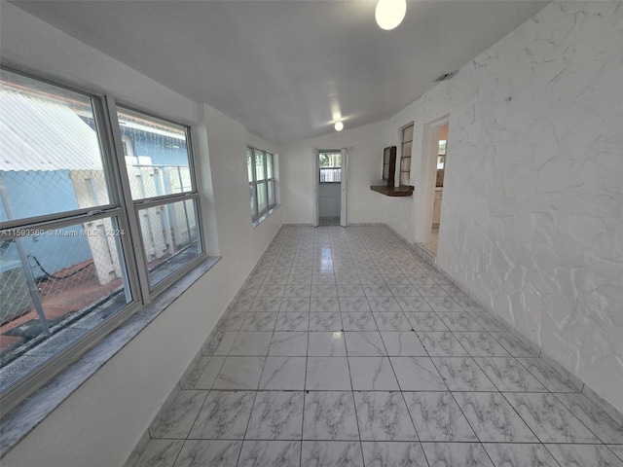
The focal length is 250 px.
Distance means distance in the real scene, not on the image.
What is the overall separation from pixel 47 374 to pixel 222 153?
206cm

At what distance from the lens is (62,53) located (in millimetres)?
1038

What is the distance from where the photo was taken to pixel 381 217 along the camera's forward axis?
6.50m

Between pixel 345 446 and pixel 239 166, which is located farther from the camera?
pixel 239 166

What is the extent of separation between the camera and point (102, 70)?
4.01 ft

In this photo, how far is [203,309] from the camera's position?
2.13 meters

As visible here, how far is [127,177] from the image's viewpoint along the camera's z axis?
4.71ft

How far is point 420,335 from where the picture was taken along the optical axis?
88.0 inches

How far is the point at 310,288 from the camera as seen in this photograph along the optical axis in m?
3.15

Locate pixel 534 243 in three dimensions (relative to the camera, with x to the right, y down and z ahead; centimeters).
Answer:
(169, 8, 191)

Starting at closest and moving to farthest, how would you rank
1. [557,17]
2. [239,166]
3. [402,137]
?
[557,17] → [239,166] → [402,137]

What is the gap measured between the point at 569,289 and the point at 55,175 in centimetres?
296

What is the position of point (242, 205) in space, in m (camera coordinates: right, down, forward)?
(-0.86, -0.35, 3.18)

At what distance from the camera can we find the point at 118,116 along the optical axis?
1.46 m

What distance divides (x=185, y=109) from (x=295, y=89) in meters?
0.97

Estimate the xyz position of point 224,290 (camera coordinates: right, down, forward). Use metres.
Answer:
(-0.88, 0.58, 2.56)

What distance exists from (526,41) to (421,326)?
244cm

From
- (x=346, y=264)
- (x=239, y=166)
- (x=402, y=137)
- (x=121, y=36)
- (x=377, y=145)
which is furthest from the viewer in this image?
(x=377, y=145)

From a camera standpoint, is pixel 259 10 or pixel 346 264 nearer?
pixel 259 10

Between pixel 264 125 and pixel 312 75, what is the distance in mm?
1622

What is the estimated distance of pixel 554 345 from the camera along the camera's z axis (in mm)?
1800

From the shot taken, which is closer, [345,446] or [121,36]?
[121,36]

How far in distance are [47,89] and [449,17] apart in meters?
2.25
